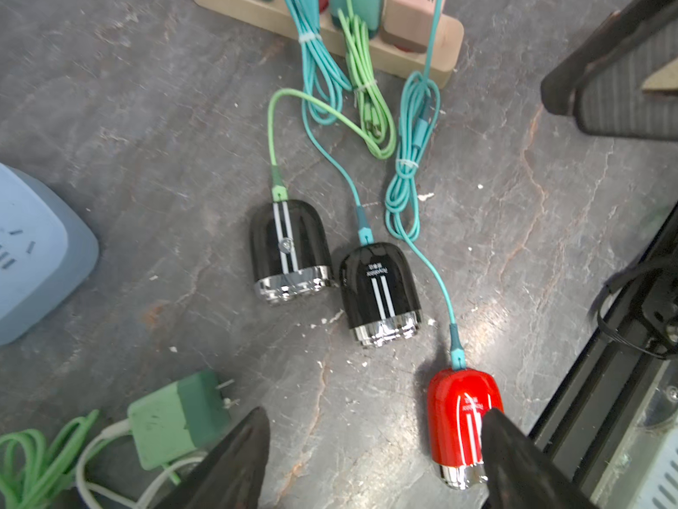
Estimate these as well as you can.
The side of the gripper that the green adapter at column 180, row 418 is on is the left.
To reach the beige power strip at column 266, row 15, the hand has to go left.
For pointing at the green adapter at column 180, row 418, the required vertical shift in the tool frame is down.
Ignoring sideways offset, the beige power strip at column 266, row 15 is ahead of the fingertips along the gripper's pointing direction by 25.3 centimeters.
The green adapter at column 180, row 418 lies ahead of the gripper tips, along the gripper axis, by 5.5 centimeters.
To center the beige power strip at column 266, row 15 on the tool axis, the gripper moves 9.7 centimeters to the left and 14.9 centimeters up.
